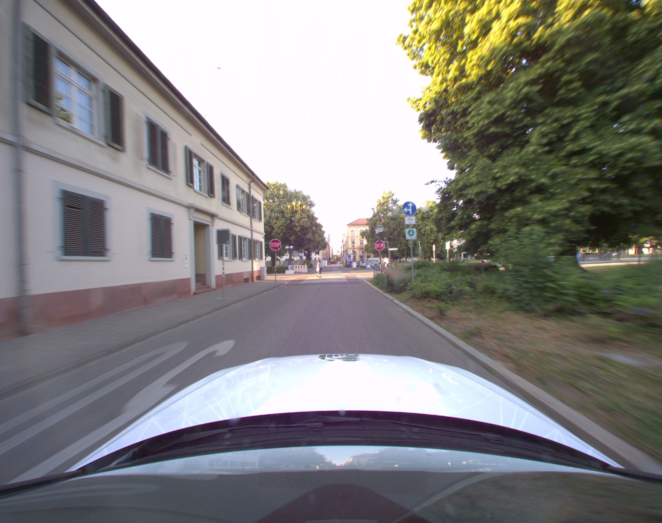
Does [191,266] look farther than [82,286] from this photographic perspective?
Yes

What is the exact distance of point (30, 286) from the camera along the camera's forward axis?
5.38 m

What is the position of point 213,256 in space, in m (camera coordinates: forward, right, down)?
(13.38, -6.62, -0.18)

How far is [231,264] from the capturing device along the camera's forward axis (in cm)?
1564

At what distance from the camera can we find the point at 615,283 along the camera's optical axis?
5182 millimetres

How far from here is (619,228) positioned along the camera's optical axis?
29.3ft

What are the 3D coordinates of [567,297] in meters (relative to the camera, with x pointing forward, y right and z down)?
(5.25, 4.91, 0.78)

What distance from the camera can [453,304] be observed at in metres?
7.23

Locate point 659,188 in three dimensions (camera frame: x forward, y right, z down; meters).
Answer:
(8.11, 10.59, -2.32)

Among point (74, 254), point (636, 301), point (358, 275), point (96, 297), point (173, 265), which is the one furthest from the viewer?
point (358, 275)

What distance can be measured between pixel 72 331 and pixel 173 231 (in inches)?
213

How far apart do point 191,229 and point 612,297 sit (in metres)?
14.0

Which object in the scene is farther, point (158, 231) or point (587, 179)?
point (158, 231)

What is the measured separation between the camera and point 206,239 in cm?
1319

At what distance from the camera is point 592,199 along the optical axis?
26.2 ft

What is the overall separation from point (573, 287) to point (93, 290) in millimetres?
11943

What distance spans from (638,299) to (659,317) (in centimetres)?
60

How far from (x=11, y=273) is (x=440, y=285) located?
10.5 m

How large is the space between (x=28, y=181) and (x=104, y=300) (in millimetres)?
3298

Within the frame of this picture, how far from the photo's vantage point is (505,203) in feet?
29.0

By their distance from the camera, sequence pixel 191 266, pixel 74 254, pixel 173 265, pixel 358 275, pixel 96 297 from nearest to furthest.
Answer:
pixel 74 254 → pixel 96 297 → pixel 173 265 → pixel 191 266 → pixel 358 275

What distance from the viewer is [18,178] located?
17.4ft

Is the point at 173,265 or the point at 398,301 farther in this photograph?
the point at 173,265
